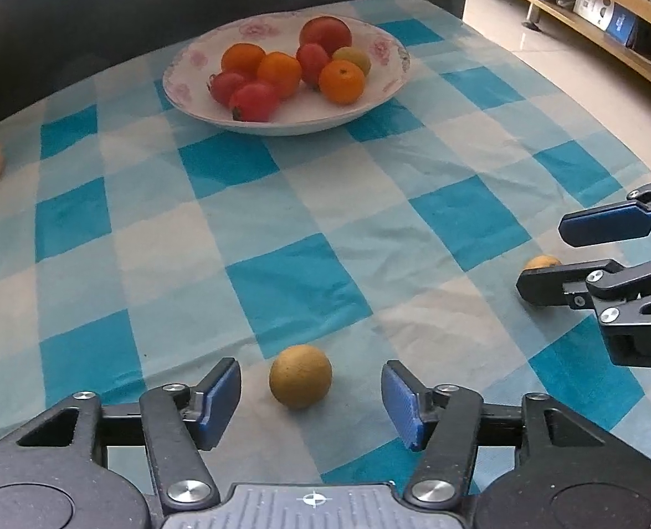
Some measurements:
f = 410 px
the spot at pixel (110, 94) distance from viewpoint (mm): 317
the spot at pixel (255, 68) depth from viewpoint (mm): 286
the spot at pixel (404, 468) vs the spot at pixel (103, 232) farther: spot at pixel (103, 232)
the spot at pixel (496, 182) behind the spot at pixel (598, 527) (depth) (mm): 211
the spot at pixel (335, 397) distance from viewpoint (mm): 174
